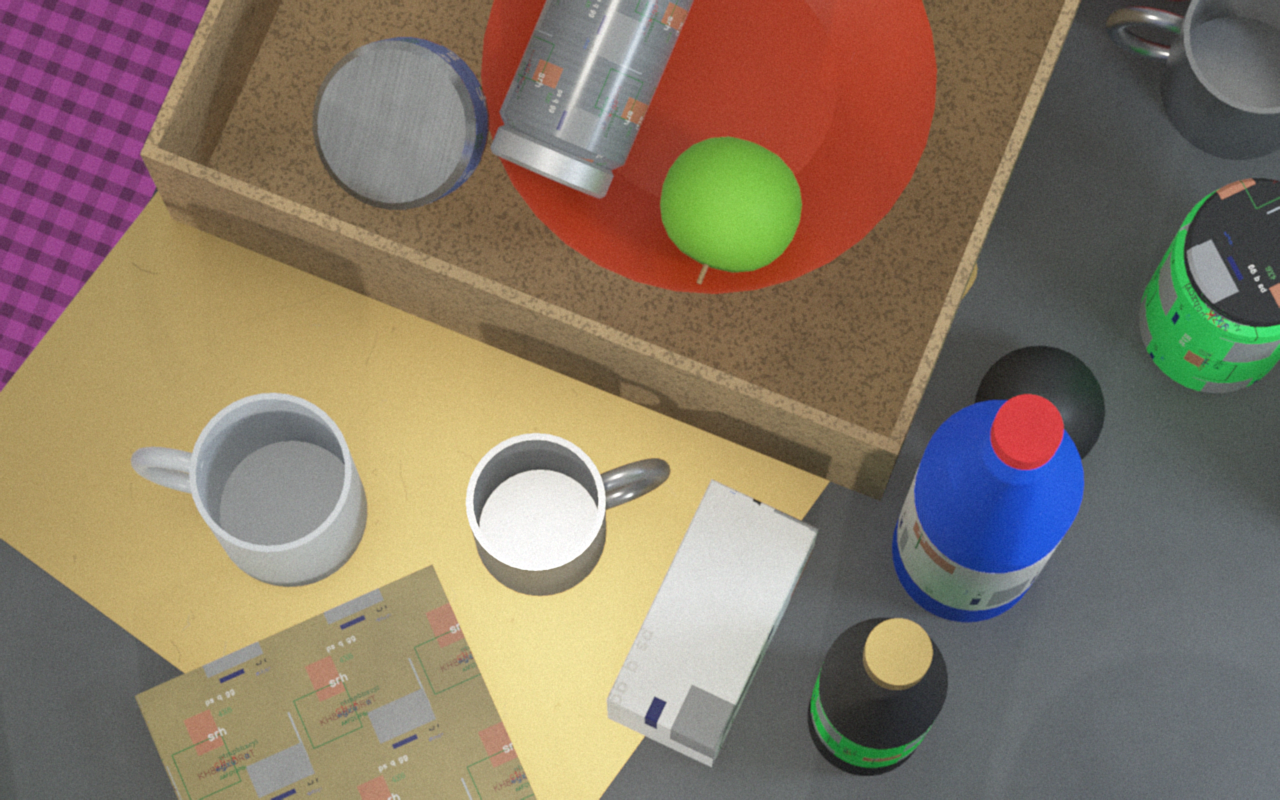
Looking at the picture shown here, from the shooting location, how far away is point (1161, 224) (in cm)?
184.4

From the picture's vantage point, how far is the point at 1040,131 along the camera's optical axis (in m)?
1.85

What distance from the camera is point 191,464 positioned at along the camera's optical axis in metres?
1.71

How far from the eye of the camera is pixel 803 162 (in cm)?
178.7

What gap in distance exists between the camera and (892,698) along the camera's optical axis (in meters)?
1.60

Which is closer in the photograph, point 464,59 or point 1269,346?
point 1269,346

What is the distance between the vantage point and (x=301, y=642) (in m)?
1.77

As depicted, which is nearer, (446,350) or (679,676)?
(679,676)

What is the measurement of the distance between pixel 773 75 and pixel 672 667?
312 millimetres

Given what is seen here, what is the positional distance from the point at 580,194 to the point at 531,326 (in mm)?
76

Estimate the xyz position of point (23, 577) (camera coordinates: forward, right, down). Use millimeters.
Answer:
(1803, -317, 91)

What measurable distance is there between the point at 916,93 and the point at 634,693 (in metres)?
0.34

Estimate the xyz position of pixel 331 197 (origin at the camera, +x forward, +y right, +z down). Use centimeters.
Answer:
(184.3, -16.2, -10.6)

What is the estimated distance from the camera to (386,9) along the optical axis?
186.5cm

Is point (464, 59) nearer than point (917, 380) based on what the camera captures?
No

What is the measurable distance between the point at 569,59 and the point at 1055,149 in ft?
0.97

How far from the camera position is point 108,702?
1789mm
